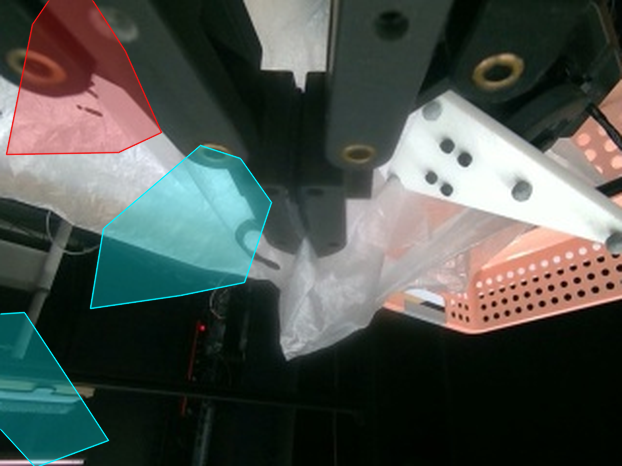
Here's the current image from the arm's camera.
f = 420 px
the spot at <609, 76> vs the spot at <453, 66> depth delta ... 8.1cm
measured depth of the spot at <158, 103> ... 6.3cm
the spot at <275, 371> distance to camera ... 148.2cm
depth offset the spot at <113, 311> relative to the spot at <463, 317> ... 117.9cm
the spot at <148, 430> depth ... 181.9cm
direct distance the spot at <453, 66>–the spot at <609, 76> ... 12.0cm
